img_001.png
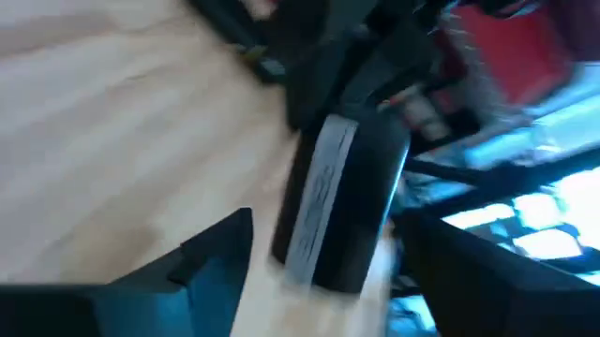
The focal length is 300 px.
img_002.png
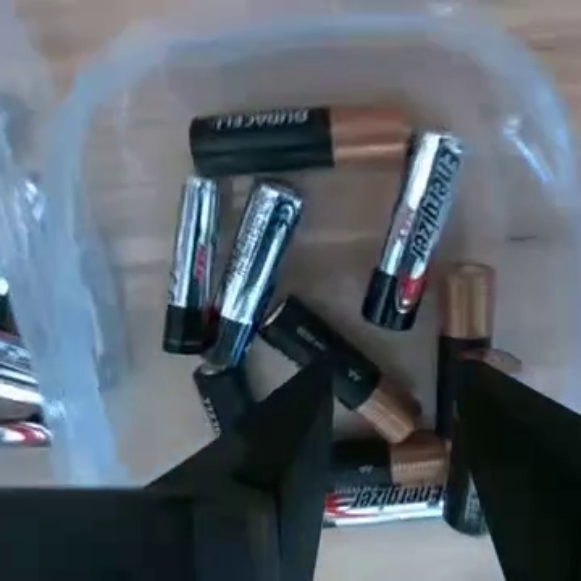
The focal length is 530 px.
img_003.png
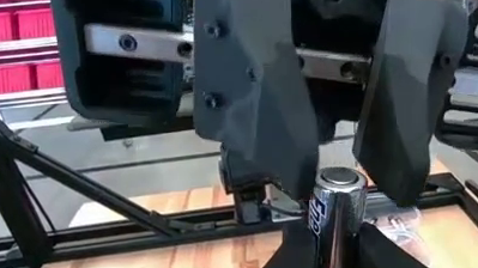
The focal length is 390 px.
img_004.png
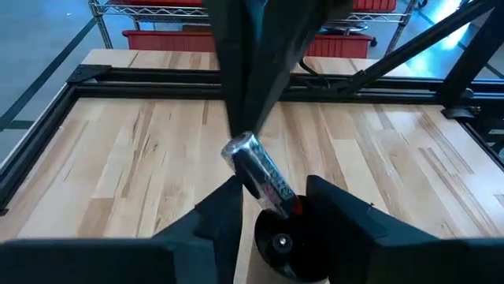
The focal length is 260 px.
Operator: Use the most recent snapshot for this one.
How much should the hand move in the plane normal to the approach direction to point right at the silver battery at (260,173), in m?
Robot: 0.008 metres to the left, then 0.014 metres up
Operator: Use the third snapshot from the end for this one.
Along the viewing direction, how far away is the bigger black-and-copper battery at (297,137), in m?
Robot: approximately 0.127 metres
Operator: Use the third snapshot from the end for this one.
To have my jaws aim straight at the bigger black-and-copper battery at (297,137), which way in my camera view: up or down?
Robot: up
